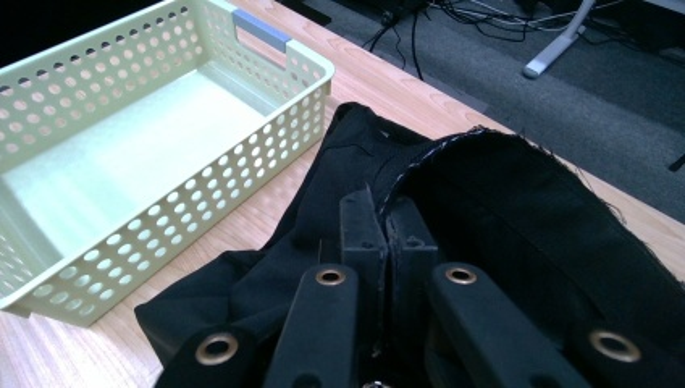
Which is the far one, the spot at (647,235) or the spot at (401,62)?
the spot at (401,62)

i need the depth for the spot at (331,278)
about 0.07 meters

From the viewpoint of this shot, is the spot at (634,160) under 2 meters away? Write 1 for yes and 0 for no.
1

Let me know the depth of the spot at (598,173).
about 1.23 meters

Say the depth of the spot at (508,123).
about 1.36 meters

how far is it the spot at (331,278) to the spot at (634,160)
about 1.62 meters

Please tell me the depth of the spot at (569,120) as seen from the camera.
about 1.38 meters

